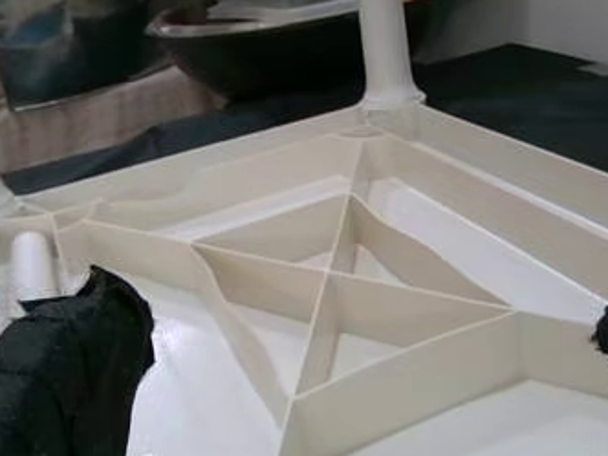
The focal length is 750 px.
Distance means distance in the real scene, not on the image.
the spot at (358, 337) ↔ the spot at (57, 414) distance	0.28 metres
further back: the spot at (365, 253) or the spot at (231, 389)	the spot at (365, 253)
the spot at (405, 149) depth (from camera)	0.53 metres
